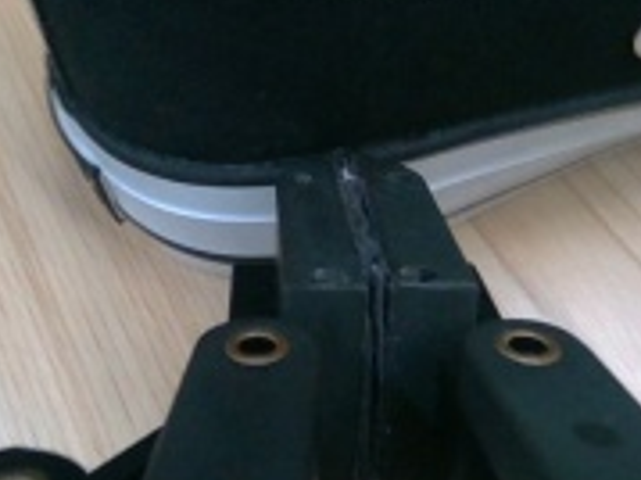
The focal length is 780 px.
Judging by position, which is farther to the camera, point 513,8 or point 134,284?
point 134,284

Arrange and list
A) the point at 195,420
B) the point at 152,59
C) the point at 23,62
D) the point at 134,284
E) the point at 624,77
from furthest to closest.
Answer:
1. the point at 23,62
2. the point at 134,284
3. the point at 624,77
4. the point at 152,59
5. the point at 195,420

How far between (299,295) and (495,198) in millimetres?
69

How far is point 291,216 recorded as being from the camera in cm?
8.7

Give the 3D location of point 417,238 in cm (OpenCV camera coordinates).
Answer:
(1.0, 0.0, 8.3)

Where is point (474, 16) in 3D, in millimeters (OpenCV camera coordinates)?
(20, -29, 100)

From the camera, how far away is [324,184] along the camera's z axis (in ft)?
0.31

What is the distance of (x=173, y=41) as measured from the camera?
0.324ft

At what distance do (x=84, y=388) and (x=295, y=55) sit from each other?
0.07 meters

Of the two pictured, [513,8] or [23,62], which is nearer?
[513,8]

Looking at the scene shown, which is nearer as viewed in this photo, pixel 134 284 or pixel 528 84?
pixel 528 84

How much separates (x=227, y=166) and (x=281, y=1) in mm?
24

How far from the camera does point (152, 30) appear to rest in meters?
0.09

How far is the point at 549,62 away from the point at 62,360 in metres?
0.09

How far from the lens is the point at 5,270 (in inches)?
5.42

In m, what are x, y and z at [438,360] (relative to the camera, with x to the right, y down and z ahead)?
(0.012, 0.012, 0.079)

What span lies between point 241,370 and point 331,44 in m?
0.05

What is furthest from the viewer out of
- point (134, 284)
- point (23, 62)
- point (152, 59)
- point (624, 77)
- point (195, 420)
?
point (23, 62)

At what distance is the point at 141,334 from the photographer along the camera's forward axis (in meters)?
0.13

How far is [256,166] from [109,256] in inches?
1.98

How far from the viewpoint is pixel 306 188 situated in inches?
3.65

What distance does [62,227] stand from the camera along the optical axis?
0.14m

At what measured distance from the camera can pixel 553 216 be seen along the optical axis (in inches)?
5.38
